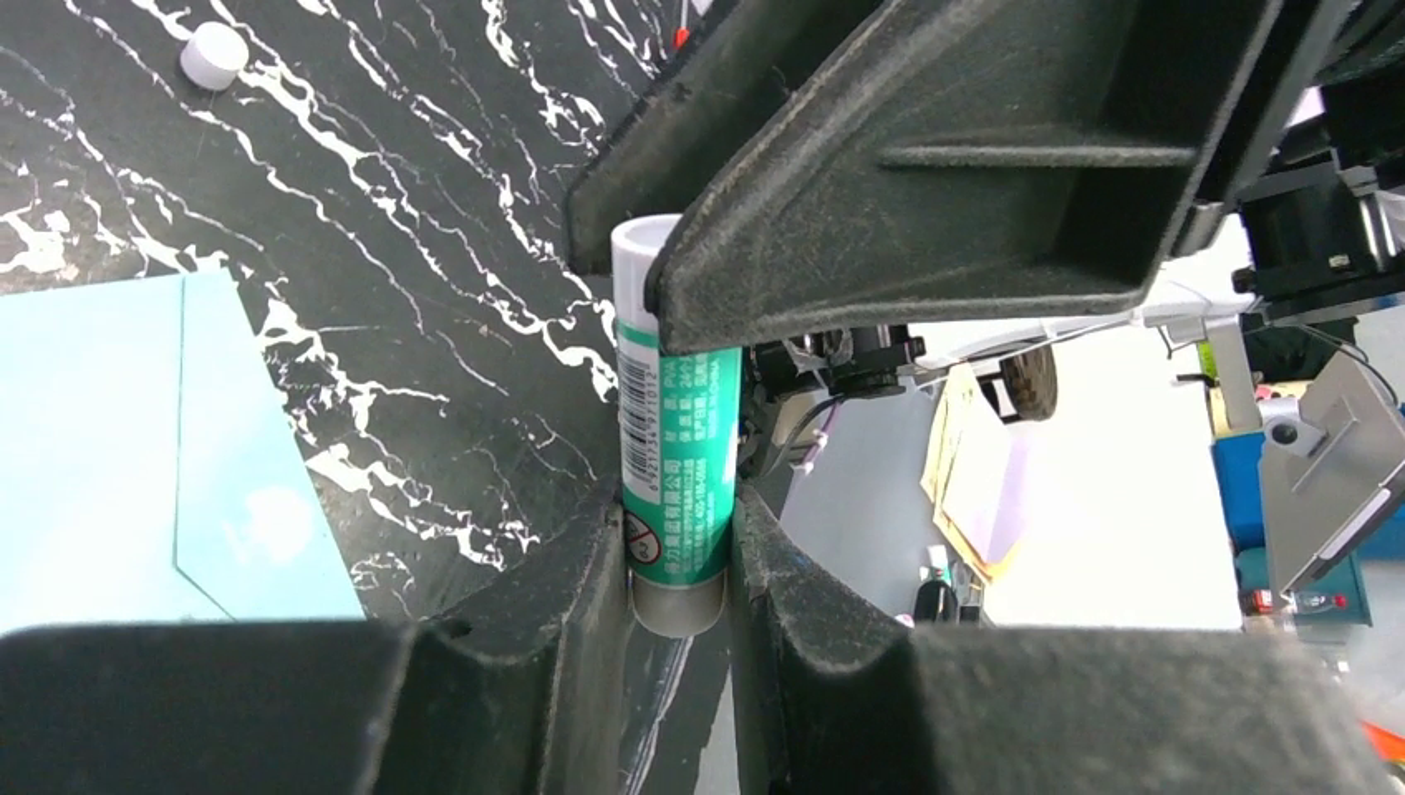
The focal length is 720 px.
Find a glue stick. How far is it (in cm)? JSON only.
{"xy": [680, 390], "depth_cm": 10.4}
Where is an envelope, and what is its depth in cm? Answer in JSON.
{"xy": [163, 522], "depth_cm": 27.1}
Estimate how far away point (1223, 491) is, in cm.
235.1
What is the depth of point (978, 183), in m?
0.103
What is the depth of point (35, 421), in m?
0.248
